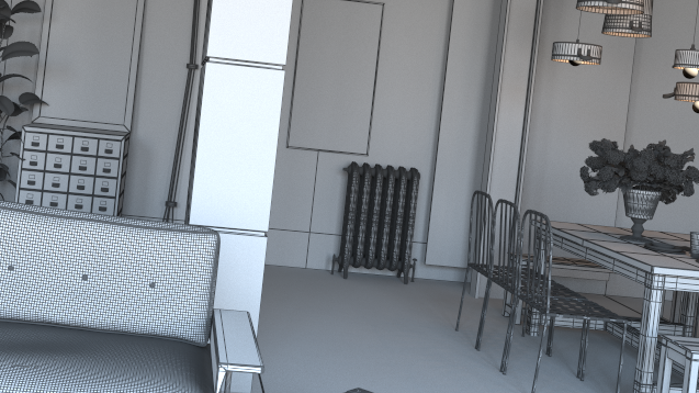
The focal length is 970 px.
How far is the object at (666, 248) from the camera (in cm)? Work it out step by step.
Edges: (646, 246), (684, 251)
Physical size ≈ 23.1 cm
Apparent size = sqrt((684 - 646)^2 + (251 - 246)^2) = 38 px
Distance = focal length * physical size / apparent size = 970 * 23.1 / 38 = 589.7 cm
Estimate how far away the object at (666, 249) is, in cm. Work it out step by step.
Edges: (645, 246), (685, 251)
Physical size ≈ 24.2 cm
Apparent size = sqrt((685 - 645)^2 + (251 - 246)^2) = 40 px
Distance = focal length * physical size / apparent size = 970 * 24.2 / 40 = 586.9 cm
